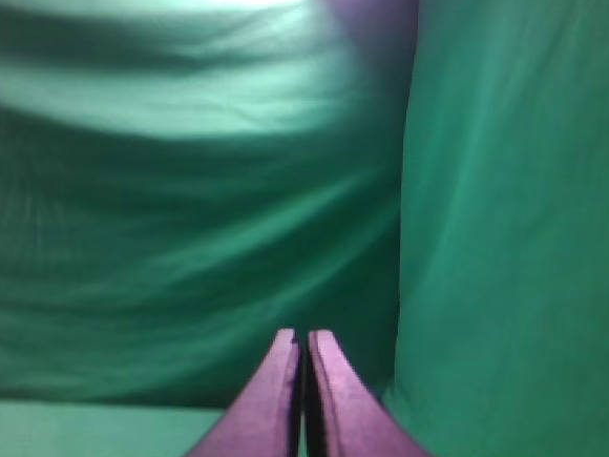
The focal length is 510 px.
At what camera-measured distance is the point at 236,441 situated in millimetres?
74

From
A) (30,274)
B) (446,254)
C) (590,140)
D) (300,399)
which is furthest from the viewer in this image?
(30,274)

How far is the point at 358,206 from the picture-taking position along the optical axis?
0.628 m

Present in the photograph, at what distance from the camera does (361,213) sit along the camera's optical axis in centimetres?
63.5

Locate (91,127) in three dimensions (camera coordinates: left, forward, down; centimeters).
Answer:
(23.1, 56.0, -11.0)

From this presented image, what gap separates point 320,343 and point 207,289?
1.843 feet

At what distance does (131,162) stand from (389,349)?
1.313ft

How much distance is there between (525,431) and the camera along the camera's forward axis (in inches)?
15.63

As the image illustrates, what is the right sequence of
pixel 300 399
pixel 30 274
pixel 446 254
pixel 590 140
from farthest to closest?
1. pixel 30 274
2. pixel 446 254
3. pixel 590 140
4. pixel 300 399

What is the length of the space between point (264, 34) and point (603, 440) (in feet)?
1.515

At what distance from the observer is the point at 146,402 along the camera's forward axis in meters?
0.706

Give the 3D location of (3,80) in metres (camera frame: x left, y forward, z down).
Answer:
(0.322, 0.550, -0.159)

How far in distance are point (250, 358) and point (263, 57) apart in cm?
38.3

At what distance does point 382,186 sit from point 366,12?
198mm

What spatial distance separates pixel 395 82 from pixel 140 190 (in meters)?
0.318

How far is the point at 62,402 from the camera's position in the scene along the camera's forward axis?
69.3 centimetres

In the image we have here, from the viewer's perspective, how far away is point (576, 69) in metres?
0.315

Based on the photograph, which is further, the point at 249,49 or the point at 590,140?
the point at 249,49

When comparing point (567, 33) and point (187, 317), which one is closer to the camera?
point (567, 33)

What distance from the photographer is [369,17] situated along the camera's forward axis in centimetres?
54.9

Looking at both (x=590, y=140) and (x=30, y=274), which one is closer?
(x=590, y=140)

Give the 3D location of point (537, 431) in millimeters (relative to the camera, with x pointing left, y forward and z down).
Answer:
(-169, 382, 147)

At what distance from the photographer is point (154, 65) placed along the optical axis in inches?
21.45
